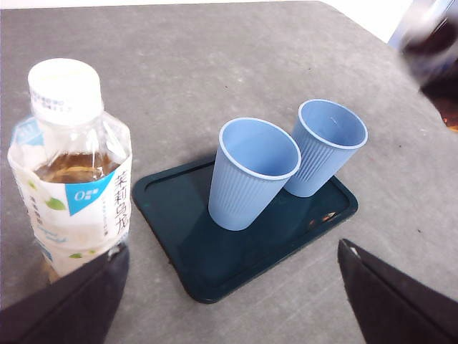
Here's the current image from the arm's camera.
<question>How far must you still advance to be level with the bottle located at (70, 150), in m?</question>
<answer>0.054</answer>
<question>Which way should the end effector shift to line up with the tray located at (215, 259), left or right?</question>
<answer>left</answer>
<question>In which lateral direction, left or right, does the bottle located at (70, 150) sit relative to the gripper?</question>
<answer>left</answer>
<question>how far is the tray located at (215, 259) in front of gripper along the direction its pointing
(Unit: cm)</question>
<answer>18.5</answer>
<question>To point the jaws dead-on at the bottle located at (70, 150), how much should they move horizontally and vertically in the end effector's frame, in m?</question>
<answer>left by 0.084, up by 0.023</answer>
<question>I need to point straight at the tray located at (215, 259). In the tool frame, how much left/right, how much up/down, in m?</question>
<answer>left by 0.021, down by 0.136</answer>
